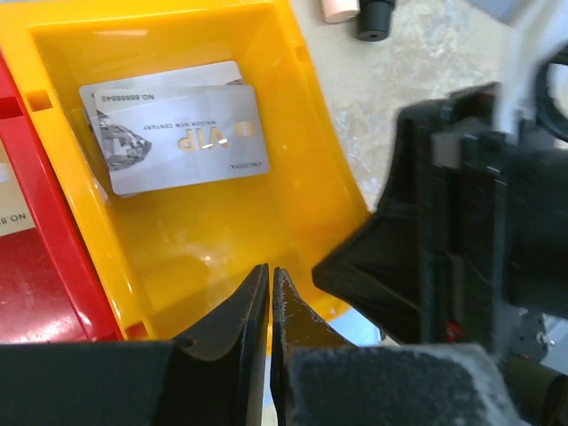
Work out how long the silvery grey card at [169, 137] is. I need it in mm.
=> 83
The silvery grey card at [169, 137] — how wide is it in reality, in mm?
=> 51
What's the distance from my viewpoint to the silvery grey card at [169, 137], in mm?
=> 179
